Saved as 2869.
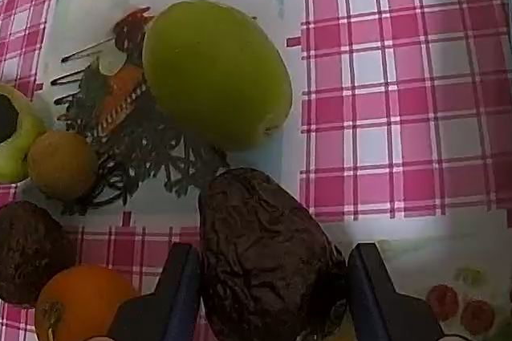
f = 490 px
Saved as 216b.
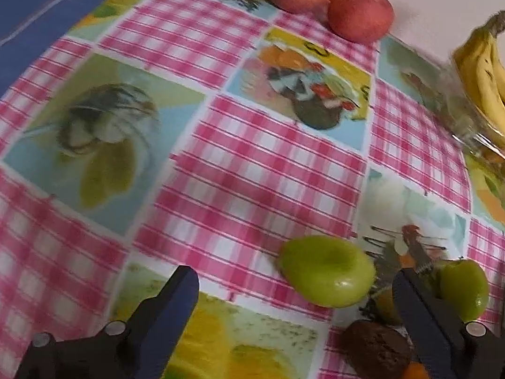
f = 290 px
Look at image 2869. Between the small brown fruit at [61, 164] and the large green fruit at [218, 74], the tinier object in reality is the small brown fruit.
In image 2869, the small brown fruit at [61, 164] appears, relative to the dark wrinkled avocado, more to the left.
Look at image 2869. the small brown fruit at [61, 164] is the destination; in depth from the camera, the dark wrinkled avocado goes farther
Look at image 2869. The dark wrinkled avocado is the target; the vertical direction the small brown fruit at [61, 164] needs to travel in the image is down.
